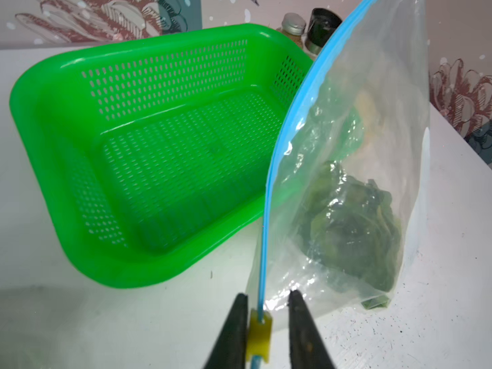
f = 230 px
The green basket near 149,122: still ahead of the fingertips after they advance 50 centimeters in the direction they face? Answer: No
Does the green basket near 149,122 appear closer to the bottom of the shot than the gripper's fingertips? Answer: No
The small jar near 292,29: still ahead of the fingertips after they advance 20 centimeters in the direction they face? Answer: Yes
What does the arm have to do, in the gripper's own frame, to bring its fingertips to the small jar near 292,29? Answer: Right 1.9 inches; up 4.7 inches; forward 15.6 inches
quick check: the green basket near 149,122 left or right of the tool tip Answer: Left
